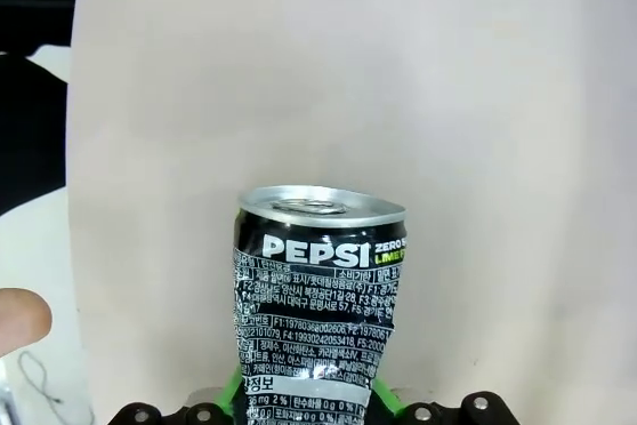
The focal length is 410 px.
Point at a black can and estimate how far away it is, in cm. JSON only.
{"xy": [320, 251], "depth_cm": 10.3}
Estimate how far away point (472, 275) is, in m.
0.15
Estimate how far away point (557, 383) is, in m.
0.16
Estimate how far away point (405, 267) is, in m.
0.15
